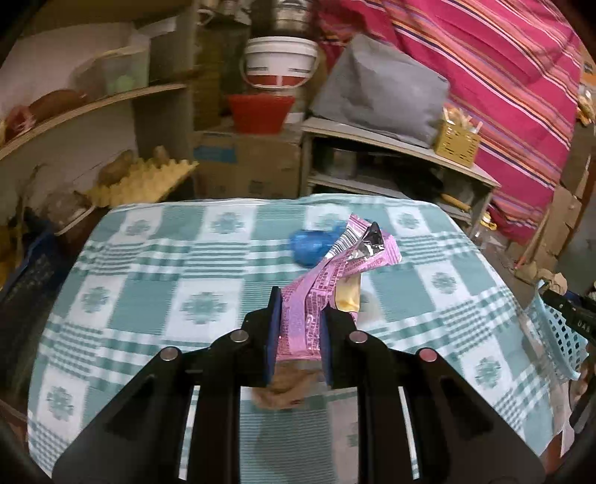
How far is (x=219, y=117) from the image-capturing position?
0.792 m

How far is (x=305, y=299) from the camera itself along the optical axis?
116mm

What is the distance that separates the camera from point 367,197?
16.43 inches

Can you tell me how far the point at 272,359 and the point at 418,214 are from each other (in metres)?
0.438

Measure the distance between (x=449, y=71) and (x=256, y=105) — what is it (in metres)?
0.887

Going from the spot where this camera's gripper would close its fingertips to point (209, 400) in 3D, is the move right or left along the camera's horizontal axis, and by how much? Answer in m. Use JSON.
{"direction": "left", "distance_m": 0.023}

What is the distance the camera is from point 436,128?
65.3 centimetres

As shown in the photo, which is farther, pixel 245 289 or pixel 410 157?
pixel 410 157

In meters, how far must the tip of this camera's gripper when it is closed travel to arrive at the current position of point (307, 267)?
0.158

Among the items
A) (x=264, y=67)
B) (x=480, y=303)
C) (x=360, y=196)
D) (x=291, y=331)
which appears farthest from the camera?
(x=264, y=67)

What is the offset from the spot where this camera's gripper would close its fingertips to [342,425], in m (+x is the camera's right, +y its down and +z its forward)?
(0.038, 0.124, 0.013)

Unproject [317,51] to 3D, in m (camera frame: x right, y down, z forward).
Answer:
(0.082, -0.773, 0.725)

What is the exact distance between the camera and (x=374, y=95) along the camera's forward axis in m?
0.663

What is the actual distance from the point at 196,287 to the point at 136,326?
0.287 ft

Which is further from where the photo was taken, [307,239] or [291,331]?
[307,239]

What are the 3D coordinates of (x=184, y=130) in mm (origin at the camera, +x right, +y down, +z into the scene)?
(-352, -332, 599)

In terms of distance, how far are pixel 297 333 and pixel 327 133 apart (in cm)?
69.4

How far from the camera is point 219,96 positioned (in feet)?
2.441

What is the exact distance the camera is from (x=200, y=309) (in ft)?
0.738

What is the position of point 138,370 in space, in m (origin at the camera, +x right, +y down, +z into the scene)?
(-0.154, 0.129, 0.153)

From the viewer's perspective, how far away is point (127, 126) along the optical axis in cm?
57.2

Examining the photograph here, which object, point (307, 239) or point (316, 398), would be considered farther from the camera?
point (307, 239)

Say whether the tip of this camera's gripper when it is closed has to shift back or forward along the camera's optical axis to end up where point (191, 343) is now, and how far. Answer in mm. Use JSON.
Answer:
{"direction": "forward", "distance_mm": 61}

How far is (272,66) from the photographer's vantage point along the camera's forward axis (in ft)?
2.259

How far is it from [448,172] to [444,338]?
837mm

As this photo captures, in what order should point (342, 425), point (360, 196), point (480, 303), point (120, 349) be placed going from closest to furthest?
point (342, 425) → point (120, 349) → point (480, 303) → point (360, 196)

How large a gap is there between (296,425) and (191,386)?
138mm
